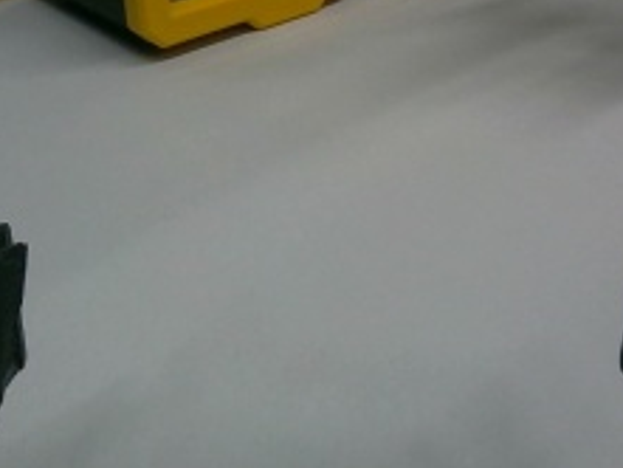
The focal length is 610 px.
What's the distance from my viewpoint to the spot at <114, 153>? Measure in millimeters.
245 millimeters

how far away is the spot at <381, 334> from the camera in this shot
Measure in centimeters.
18.0 centimeters

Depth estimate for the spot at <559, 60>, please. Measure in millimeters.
336 millimeters

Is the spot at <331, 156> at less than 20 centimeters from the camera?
No

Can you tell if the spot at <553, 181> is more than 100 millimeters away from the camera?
Yes

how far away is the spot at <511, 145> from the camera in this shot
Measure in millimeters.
267 millimeters

